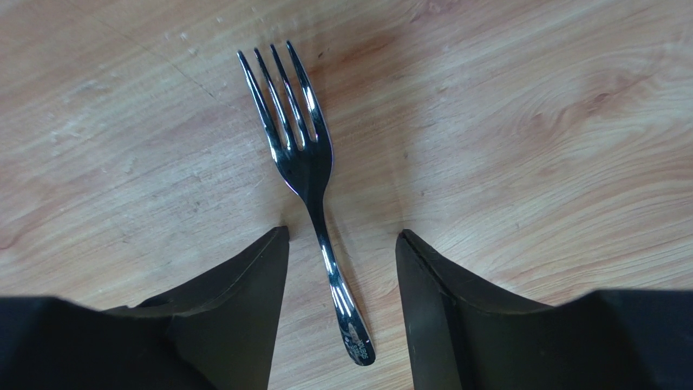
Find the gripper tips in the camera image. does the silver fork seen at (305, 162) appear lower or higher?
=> higher
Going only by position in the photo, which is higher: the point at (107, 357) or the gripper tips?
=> the gripper tips
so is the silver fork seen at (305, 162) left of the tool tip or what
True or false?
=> true
